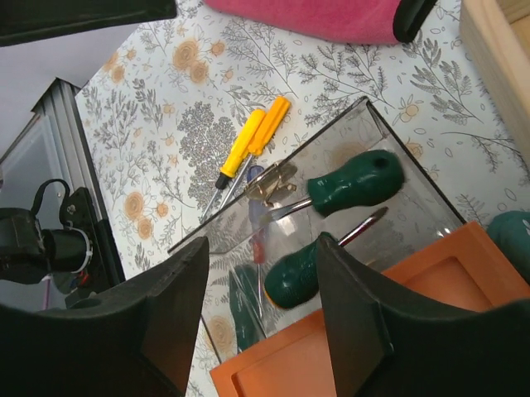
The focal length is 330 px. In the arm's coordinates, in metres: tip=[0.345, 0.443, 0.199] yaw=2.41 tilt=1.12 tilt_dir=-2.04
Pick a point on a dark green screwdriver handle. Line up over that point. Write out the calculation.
Dark green screwdriver handle: pixel (370, 178)
Where the gripper would land: (355, 253)
Error right in the picture ≈ 0.040 m
Error up in the picture ≈ 0.038 m
Picture right, in the arm's axes = (cos(yaw), sin(yaw)) = (cos(2.41), sin(2.41)) = (-0.744, 0.668)
Picture up, in the arm's axes = (-sin(yaw), cos(yaw)) = (-0.668, -0.744)
Move = error right · picture right + error up · picture up = 0.040 · (-0.744, 0.668) + 0.038 · (-0.668, -0.744) = (-0.055, -0.002) m
Goal = tip + move = (0.345, 0.443) + (-0.055, -0.002) = (0.290, 0.441) m
Distance to move = √((-0.055)² + (-0.002)²) = 0.055 m
Lined up before moving (within 0.02 m)? 0.055 ≥ 0.02, so no
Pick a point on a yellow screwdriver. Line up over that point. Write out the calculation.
Yellow screwdriver: pixel (240, 148)
Where the gripper would land: (355, 253)
Error right in the picture ≈ -0.115 m
Error up in the picture ≈ 0.115 m
Picture right, in the arm's axes = (cos(yaw), sin(yaw)) = (cos(2.41), sin(2.41)) = (-0.744, 0.668)
Picture up, in the arm's axes = (-sin(yaw), cos(yaw)) = (-0.668, -0.744)
Move = error right · picture right + error up · picture up = -0.115 · (-0.744, 0.668) + 0.115 · (-0.668, -0.744) = (0.009, -0.162) m
Goal = tip + move = (0.345, 0.443) + (0.009, -0.162) = (0.354, 0.281) m
Distance to move = √(0.009² + (-0.162)²) = 0.162 m
Lined up before moving (within 0.02 m)? 0.162 ≥ 0.02, so no
